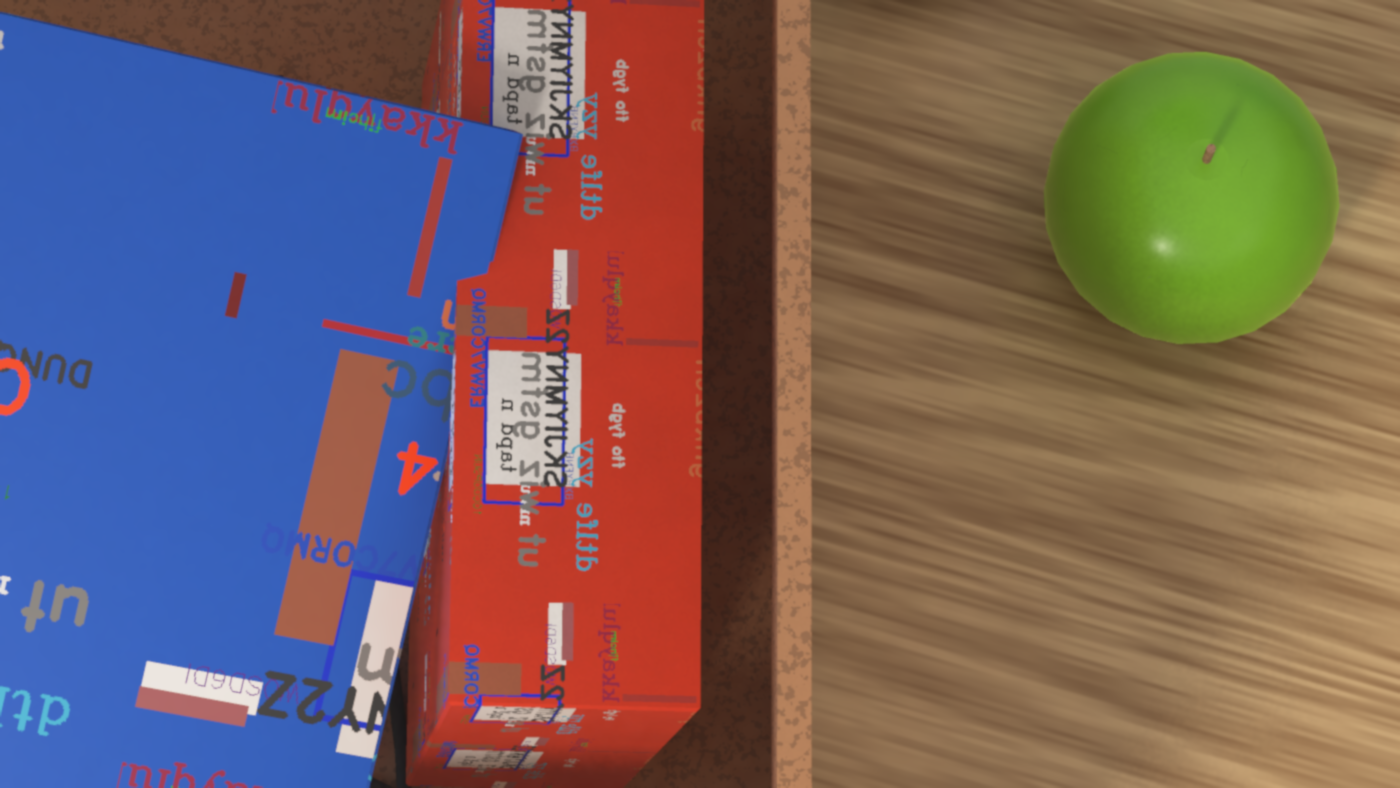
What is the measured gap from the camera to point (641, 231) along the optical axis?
0.92m

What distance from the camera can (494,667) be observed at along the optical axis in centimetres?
89.2

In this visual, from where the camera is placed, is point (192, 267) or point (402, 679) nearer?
point (192, 267)

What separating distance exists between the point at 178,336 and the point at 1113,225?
0.27 meters

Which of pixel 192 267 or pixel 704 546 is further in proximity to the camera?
pixel 704 546

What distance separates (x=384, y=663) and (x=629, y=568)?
2.70 inches

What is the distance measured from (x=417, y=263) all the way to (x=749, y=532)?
0.19 metres

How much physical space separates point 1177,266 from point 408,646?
9.46 inches

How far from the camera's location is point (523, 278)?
915mm

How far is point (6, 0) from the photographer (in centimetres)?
110.3

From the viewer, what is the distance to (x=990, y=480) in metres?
1.07

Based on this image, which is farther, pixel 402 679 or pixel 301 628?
pixel 402 679

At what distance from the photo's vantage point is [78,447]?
89.7cm

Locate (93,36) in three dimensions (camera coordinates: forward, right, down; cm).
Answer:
(88.3, -14.3, -8.4)

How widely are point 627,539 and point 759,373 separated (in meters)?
0.18

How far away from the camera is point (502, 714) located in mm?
904

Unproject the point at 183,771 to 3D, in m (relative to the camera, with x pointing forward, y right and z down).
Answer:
(0.915, -0.126, 0.092)

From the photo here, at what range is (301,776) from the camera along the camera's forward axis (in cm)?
92.2

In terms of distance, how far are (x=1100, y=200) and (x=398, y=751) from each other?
9.75 inches

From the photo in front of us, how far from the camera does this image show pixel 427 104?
3.463ft

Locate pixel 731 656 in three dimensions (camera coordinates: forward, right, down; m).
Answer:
(1.055, 0.009, 0.074)
